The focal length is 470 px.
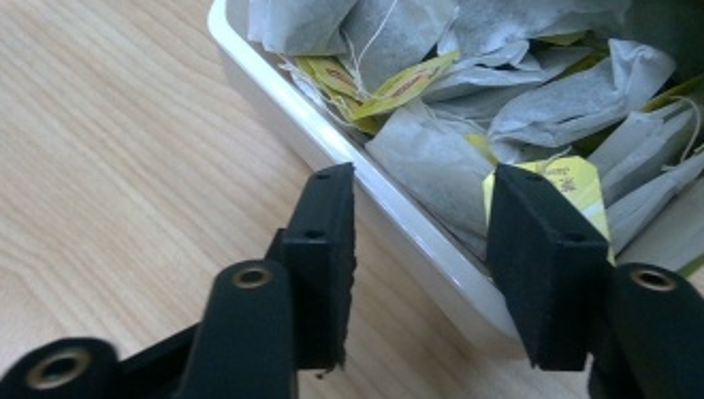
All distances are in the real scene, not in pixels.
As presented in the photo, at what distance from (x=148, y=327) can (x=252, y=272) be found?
97 mm

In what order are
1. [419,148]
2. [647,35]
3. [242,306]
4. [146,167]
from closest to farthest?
[242,306] < [419,148] < [647,35] < [146,167]

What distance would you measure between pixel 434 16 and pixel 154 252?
0.125m

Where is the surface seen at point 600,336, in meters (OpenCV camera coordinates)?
(0.039, 0.021, 0.070)

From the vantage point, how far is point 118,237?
16.6 cm

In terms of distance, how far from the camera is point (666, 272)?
2.64 inches

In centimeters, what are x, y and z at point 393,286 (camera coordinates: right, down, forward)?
(1.4, 3.0, 16.0)

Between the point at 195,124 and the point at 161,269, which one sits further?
the point at 195,124

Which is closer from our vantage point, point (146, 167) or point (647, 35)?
point (647, 35)

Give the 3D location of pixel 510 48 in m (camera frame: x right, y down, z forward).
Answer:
(0.053, -0.051, 0.151)

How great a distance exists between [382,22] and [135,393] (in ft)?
0.448

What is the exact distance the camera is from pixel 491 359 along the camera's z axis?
0.148m

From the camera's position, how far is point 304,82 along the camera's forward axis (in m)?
0.161

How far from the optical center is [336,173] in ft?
0.326

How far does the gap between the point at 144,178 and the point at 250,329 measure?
5.45 inches

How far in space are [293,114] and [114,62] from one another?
0.122 m

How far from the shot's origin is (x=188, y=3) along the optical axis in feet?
0.777

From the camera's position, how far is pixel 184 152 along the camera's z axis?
0.187 metres

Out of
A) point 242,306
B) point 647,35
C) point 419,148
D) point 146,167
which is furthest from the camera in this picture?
point 146,167

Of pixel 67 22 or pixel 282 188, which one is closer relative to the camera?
pixel 282 188

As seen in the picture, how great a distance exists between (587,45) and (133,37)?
0.650 feet

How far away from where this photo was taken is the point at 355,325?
15.3 cm

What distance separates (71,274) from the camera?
0.159 metres
